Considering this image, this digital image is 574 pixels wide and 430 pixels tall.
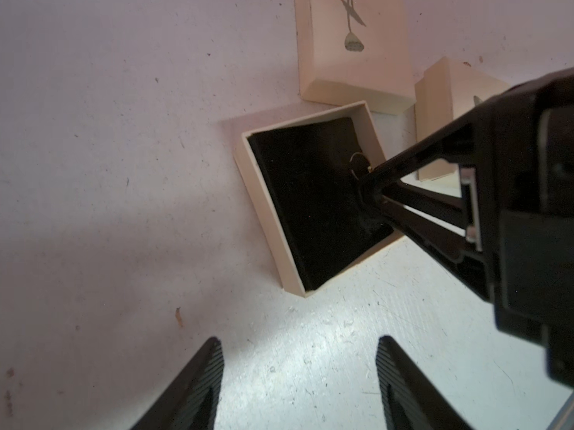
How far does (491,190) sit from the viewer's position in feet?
0.267

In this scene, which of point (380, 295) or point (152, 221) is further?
point (380, 295)

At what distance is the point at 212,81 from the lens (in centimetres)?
16.1

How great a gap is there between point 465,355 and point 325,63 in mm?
232

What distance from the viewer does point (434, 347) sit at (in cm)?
19.3

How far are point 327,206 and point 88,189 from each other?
12.3 cm

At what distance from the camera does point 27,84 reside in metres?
0.131

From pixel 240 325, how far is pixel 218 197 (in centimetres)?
7.0

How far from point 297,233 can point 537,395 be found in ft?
0.893

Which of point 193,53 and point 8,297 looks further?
point 193,53

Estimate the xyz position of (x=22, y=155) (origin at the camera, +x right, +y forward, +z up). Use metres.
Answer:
(-0.124, 0.127, 0.026)

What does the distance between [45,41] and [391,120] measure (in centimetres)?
22.3

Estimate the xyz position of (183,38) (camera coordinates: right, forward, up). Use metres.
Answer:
(-0.063, 0.159, 0.102)

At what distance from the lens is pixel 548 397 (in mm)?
228

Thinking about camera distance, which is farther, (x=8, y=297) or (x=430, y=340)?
(x=430, y=340)

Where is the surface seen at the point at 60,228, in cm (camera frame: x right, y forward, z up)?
(-10.7, 12.8, -0.6)

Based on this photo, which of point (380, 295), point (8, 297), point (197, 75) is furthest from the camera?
point (380, 295)

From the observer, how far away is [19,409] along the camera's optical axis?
0.117 metres

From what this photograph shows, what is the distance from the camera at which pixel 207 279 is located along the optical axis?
0.147 metres

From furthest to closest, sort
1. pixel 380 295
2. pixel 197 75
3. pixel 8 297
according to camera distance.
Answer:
pixel 380 295, pixel 197 75, pixel 8 297

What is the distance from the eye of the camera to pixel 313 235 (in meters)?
0.142

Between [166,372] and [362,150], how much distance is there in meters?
0.159

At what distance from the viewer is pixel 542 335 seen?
0.072 meters
